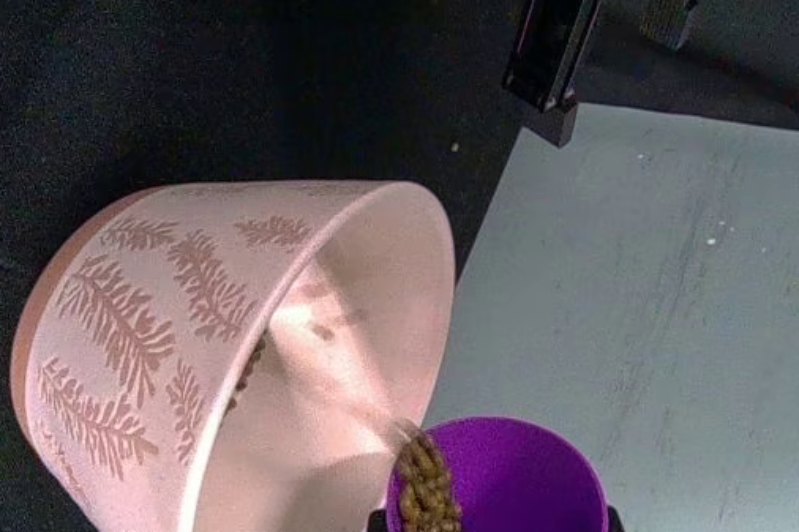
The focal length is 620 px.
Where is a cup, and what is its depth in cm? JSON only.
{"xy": [231, 475], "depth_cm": 21.7}
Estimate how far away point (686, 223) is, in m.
0.762
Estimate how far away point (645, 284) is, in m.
0.750
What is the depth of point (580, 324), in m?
0.754
